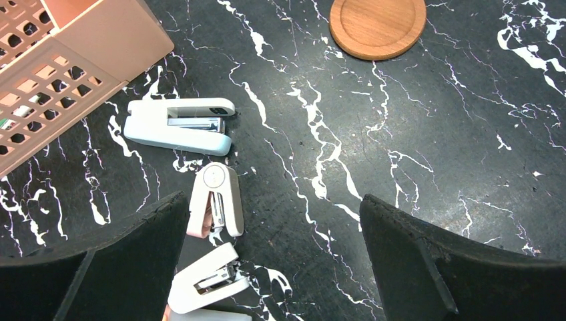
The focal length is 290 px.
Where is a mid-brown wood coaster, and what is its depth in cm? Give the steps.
Pixel: (378, 25)
Endpoints: (330, 30), (422, 30)
Size in pixels = 422 - 330 = 92 px
True size: about 8.5 cm
Distance from the camera = focal length * true size / size in pixels = 290 * 8.5 / 92 = 26.8 cm
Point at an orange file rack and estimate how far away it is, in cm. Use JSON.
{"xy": [67, 60], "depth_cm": 25.7}
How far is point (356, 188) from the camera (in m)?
0.256
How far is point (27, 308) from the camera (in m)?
0.053
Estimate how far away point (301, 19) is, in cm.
29.4
